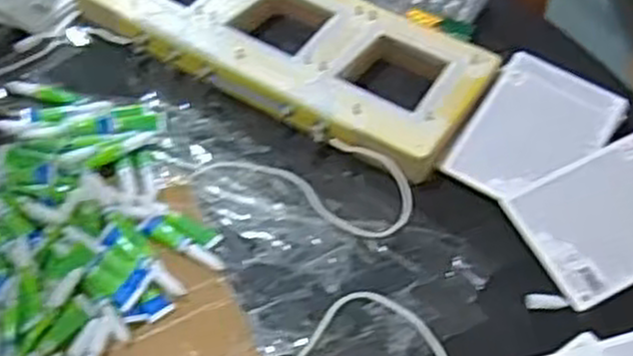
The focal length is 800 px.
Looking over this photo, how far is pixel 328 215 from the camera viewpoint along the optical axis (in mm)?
707

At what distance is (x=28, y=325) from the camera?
0.59 metres

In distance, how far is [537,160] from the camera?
728mm

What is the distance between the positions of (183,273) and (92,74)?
0.27 metres

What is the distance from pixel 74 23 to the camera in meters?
0.86

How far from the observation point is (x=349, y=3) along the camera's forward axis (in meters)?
0.84

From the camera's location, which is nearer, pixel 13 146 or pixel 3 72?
pixel 13 146

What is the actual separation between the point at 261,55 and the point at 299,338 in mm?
288

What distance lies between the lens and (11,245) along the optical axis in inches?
25.25

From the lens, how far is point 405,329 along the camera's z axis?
25.00 inches

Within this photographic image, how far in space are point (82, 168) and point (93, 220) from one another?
0.180 ft

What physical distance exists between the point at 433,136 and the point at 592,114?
158 millimetres

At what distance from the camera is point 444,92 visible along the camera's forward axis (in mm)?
751

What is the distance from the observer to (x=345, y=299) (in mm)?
654

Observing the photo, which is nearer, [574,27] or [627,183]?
[627,183]

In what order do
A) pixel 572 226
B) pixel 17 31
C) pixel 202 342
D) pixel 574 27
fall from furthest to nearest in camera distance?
pixel 574 27 → pixel 17 31 → pixel 572 226 → pixel 202 342

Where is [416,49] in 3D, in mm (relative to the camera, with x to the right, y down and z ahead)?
(101, -129, 796)

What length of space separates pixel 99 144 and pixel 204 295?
0.18 meters

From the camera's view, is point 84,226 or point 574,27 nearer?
point 84,226

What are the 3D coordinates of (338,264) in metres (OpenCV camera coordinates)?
(0.019, 0.072, 0.674)

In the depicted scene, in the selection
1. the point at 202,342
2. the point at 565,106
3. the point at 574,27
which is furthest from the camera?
the point at 574,27

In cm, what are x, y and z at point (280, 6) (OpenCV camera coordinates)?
(-3.9, -18.5, 85.3)

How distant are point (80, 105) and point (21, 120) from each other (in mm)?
57
